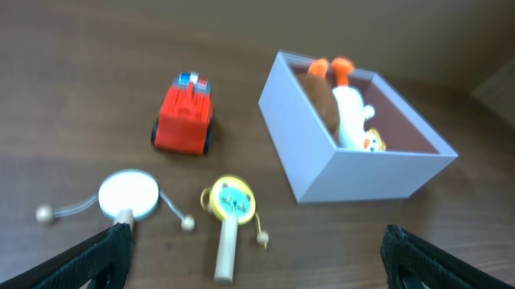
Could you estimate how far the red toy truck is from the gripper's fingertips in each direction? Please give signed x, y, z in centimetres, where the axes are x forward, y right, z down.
17.0, -7.7, -4.7

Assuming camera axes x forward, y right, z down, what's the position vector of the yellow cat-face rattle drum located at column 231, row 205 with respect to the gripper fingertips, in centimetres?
16.0, -2.5, 2.5

